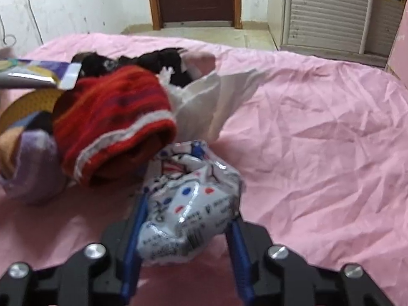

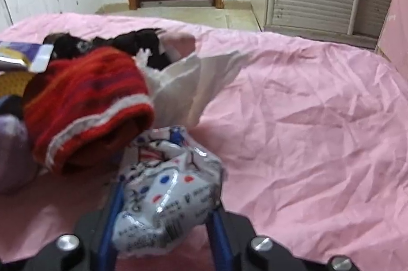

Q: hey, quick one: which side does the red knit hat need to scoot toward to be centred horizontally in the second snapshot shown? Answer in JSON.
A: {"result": "right"}
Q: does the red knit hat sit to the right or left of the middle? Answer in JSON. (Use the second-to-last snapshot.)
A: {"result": "left"}
